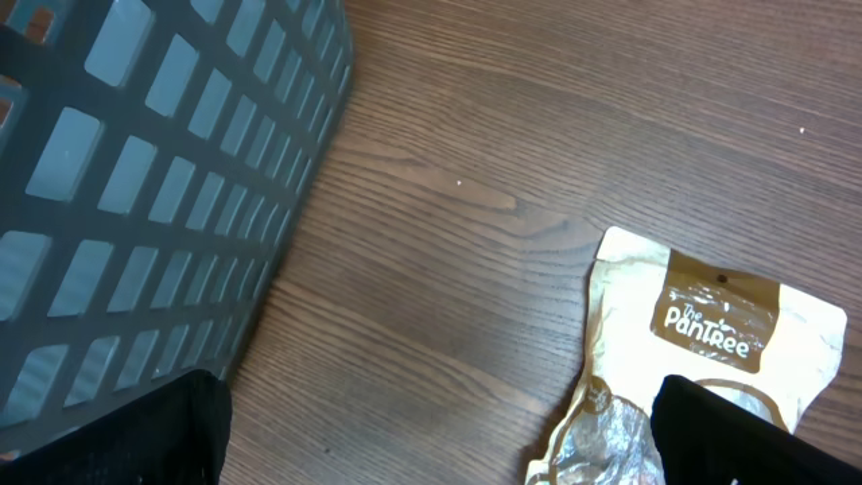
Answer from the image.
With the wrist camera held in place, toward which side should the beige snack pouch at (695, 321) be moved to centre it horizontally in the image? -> Left
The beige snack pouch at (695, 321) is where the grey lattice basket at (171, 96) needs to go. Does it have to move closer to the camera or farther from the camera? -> Farther
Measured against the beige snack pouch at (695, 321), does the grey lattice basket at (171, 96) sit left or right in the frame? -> Left
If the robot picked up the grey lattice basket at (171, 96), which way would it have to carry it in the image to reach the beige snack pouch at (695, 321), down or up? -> Down
